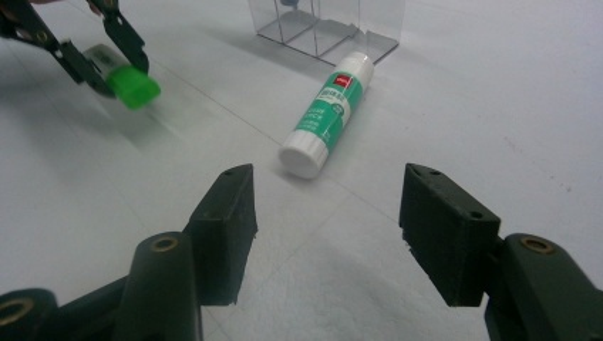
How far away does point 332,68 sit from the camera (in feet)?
0.810

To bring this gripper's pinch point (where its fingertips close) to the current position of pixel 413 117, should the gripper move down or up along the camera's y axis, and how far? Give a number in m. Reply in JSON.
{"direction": "up", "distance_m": 0.041}

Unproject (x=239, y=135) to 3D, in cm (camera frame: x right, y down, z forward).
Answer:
(-4.2, -2.3, 21.1)

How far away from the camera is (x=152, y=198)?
7.35 inches

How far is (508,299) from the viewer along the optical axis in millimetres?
64

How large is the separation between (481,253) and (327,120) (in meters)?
0.118

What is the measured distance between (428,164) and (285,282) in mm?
103

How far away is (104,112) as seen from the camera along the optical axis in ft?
0.817

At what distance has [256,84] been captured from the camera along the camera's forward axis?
246mm

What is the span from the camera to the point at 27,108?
267 mm

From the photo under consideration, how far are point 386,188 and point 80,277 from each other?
0.552 feet

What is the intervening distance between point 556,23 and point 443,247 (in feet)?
0.908

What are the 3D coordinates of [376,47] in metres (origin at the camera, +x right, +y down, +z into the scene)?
(0.057, -0.093, 0.235)

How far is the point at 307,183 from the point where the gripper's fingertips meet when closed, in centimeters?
6.6

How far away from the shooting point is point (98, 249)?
0.554ft

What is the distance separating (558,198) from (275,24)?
236mm

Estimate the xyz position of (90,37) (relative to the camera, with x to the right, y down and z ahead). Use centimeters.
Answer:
(-23.5, -14.8, 34.2)

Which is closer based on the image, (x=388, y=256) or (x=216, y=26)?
(x=388, y=256)

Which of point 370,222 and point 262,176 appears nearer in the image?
point 370,222

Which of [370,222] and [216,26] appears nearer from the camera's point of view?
[370,222]

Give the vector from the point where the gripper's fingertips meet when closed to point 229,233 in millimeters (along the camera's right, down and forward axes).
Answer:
(-25, 8, -41)

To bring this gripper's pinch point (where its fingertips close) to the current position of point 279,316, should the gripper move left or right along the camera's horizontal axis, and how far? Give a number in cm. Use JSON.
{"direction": "left", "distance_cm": 1.8}

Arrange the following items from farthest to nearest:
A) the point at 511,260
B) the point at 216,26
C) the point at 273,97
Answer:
1. the point at 216,26
2. the point at 273,97
3. the point at 511,260

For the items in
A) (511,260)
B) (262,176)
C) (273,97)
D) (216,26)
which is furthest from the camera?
(216,26)

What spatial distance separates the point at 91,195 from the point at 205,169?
7.4 cm

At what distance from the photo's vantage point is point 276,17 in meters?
0.261

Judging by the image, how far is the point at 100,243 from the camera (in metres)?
0.171
